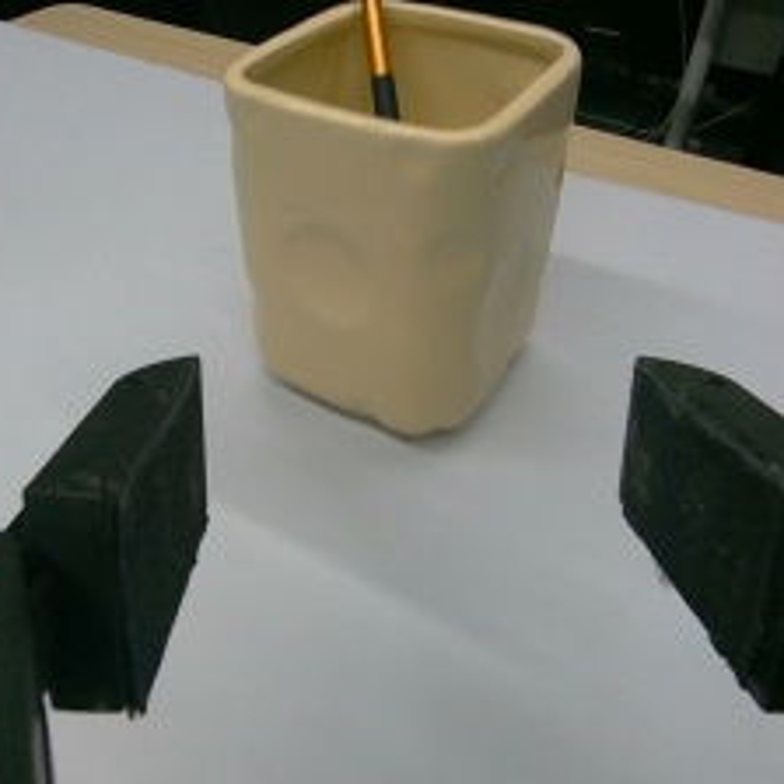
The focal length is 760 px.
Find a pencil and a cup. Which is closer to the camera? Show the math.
Pencil: pixel (376, 54), depth ≈ 23.7 cm
Cup: pixel (397, 211), depth ≈ 18.9 cm
Depths: 18.9 < 23.7
Answer: cup
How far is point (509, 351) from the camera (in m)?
0.26
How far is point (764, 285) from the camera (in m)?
0.31
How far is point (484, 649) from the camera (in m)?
0.20
